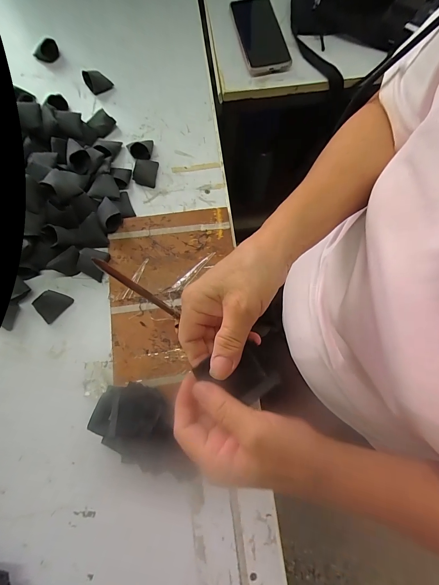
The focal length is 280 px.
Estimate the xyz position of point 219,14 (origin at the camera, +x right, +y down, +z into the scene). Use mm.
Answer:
(0, -474, 476)

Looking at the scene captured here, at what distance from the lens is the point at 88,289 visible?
39.5 cm

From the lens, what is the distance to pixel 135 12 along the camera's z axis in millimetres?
524

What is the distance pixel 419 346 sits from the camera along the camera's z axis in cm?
19.0

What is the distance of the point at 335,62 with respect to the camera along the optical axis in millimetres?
474

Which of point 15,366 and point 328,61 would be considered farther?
point 328,61

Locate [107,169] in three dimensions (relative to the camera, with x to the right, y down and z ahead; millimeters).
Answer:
(-162, -178, 405)

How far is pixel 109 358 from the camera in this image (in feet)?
1.214

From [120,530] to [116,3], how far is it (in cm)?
86.6

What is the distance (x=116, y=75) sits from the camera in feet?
1.562

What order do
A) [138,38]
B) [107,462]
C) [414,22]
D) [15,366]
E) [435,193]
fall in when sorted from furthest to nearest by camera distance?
[138,38], [414,22], [15,366], [107,462], [435,193]

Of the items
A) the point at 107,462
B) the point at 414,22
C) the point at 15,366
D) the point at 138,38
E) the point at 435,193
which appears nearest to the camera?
the point at 435,193

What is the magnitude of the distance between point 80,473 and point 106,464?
0.112 ft

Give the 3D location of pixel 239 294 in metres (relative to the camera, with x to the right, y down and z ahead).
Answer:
(0.014, 0.002, 0.196)

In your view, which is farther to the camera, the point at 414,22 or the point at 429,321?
the point at 414,22

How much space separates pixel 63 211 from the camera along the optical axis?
373mm

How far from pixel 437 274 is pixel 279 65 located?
459mm

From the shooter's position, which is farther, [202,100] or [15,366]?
[202,100]

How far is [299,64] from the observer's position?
46.5 centimetres

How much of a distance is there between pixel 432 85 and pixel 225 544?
0.477m

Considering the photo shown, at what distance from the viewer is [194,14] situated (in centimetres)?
50.8

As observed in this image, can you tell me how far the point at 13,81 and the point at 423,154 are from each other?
636 millimetres

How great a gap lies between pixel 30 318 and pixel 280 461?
37.3 centimetres
